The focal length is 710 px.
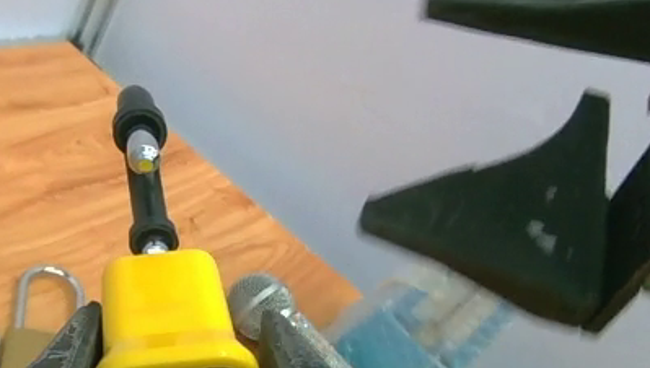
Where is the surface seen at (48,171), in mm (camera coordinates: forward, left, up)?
(565, 232, 12)

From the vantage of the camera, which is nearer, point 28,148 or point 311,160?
point 28,148

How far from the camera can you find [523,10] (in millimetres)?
169

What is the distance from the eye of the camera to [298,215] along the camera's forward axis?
0.782m

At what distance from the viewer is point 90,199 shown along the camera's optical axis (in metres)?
0.568

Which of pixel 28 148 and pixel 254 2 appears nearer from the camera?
pixel 28 148

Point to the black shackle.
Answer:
(142, 165)

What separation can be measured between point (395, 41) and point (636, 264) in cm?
50.8

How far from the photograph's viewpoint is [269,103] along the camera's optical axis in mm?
769

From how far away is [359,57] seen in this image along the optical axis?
0.720m

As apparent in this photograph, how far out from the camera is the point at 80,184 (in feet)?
1.893

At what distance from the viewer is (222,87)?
0.786 metres

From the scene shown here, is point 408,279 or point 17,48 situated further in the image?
point 17,48

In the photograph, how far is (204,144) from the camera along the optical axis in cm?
81.0

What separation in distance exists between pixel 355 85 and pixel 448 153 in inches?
4.44

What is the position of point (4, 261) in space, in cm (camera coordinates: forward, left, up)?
(45.8, 22.2, -5.3)

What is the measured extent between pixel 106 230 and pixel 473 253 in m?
0.383

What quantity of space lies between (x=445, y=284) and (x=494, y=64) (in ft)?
0.780

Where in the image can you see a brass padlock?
[25, 349]
